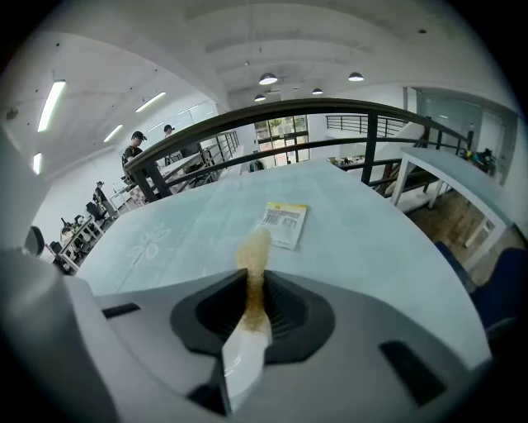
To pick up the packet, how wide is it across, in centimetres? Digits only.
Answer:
7.7
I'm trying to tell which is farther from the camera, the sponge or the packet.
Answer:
packet
